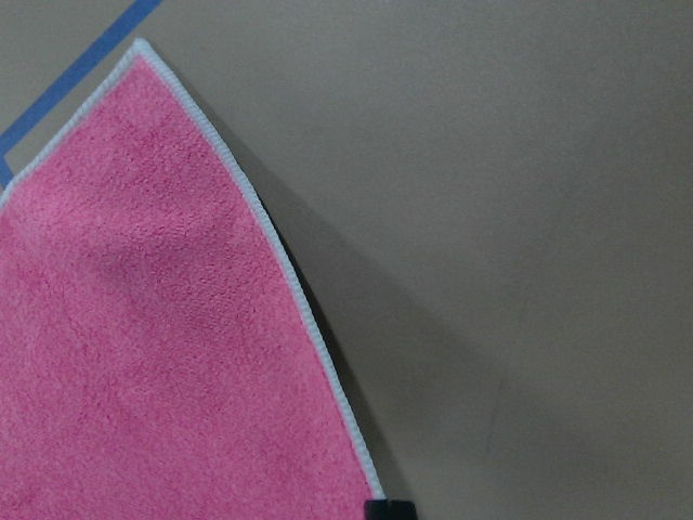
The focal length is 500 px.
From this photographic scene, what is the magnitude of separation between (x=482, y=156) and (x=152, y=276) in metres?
0.157

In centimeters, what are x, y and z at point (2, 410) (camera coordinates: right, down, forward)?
(-18.4, 8.1, 26.5)

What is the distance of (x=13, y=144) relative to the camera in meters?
0.261

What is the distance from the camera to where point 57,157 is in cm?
25.2

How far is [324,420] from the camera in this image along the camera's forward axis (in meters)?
0.214

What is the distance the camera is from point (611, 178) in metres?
0.182

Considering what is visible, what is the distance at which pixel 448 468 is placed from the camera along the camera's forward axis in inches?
8.03

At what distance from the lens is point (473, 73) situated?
19.4 centimetres

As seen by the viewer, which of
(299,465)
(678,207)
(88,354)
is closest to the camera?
(678,207)

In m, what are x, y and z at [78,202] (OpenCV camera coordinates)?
(-0.133, -0.028, 0.247)

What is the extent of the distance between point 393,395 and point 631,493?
95 mm

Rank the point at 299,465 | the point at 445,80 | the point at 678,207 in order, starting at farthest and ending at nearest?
the point at 299,465
the point at 445,80
the point at 678,207

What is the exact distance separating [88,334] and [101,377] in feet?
0.073

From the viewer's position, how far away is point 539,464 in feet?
0.637

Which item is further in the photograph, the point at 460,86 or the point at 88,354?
the point at 88,354

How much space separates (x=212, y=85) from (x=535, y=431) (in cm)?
20.1

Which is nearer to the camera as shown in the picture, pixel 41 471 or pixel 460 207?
pixel 460 207

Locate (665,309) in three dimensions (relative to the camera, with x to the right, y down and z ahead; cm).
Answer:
(11.4, 1.8, 17.9)

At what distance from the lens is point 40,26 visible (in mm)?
253

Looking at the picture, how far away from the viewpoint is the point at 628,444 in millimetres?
185

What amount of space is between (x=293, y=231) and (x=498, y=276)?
8.8cm

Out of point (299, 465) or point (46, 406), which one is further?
point (46, 406)

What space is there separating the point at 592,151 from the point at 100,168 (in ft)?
0.720
